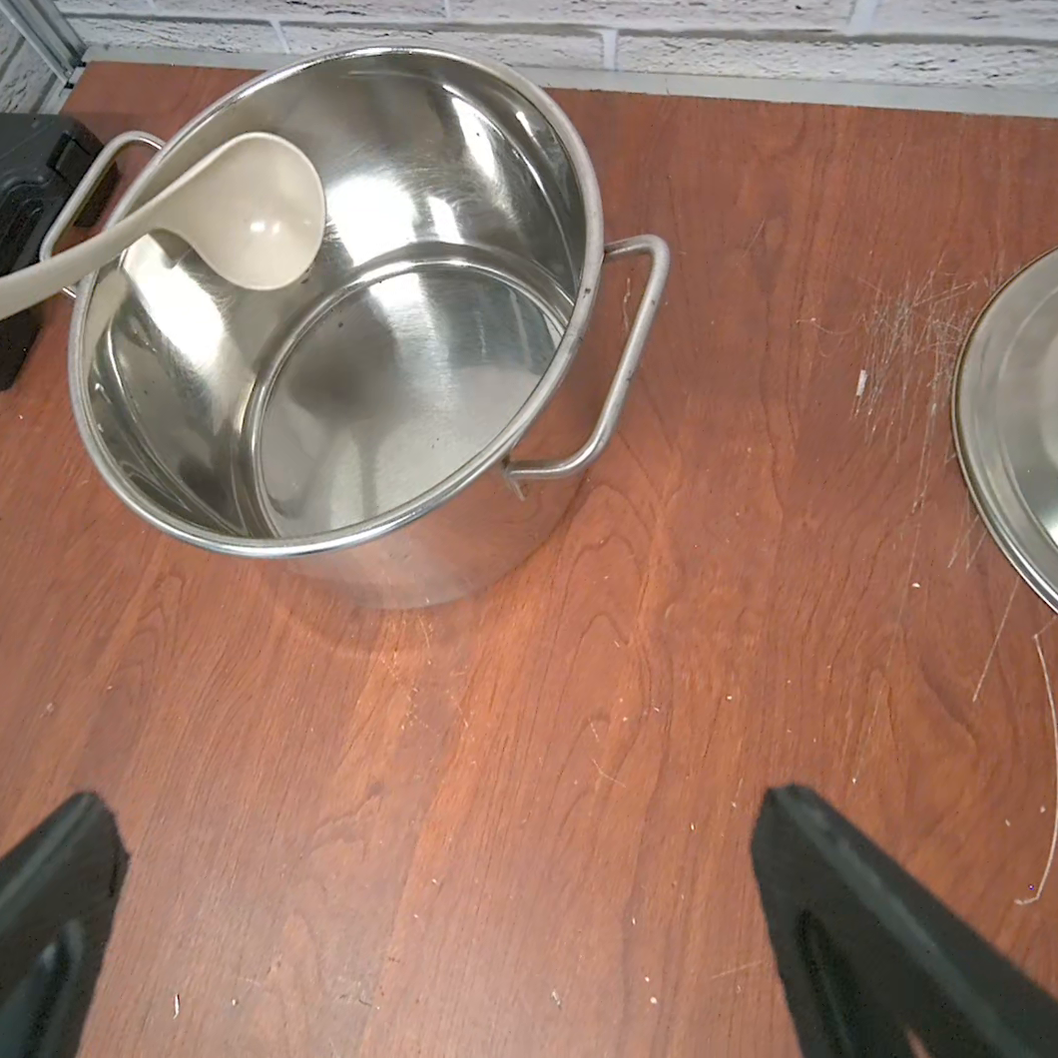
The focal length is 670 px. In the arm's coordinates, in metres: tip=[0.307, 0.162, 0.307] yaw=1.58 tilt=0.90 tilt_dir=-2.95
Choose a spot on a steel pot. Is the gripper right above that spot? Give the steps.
Steel pot: at (305, 423)
Spot straight below the gripper: (569, 786)
Gap right in the image: about -0.167 m
Gap up in the image: about 0.214 m
Image right, in the arm's axes = (cos(yaw), sin(yaw)) = (cos(1.58), sin(1.58)) = (-0.009, 1.000)
Image up, in the arm's axes = (-sin(yaw), cos(yaw)) = (-1.000, -0.009)
Move = gap right * image right + gap up * image up = -0.167 * (-0.009, 1.000) + 0.214 * (-1.000, -0.009) = (-0.212, -0.169) m
Target = tip + move = (0.307, 0.162) + (-0.212, -0.169) = (0.095, -0.007) m
Length of the move = sqrt((-0.212)^2 + (-0.169)^2) = 0.271 m
Lined up (within 0.02 m)? 0.271 >= 0.02, so no
